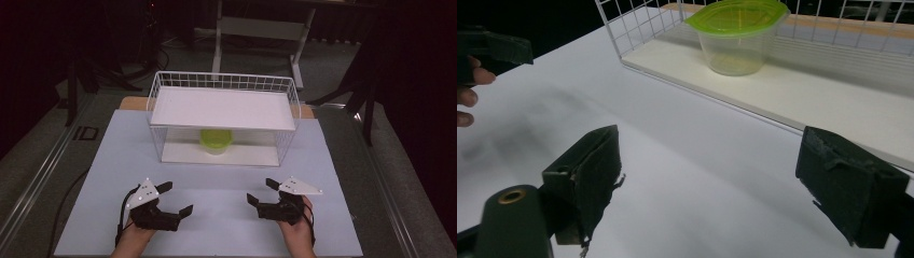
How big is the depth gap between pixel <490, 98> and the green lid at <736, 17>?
Something like 4.5 inches.
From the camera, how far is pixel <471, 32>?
It's roughly 8.4 inches from the lens.
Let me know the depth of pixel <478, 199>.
Roughly 9.1 inches.
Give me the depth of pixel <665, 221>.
That's 7.3 inches.
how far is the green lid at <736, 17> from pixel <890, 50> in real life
It's about 7.2 inches.
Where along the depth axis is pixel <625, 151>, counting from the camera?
Roughly 9.7 inches.
